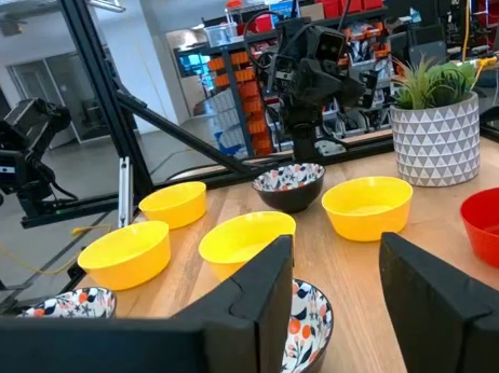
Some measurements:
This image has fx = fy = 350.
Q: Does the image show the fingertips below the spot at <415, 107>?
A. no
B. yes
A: B
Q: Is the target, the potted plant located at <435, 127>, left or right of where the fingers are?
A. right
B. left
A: A
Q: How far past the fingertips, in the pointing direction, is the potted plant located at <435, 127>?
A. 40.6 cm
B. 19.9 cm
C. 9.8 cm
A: A
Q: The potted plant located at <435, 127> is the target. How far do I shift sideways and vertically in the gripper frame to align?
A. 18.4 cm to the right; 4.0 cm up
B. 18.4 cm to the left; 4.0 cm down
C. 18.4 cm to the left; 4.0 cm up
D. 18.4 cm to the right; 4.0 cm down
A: D
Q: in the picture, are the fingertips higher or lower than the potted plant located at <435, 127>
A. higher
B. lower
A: B
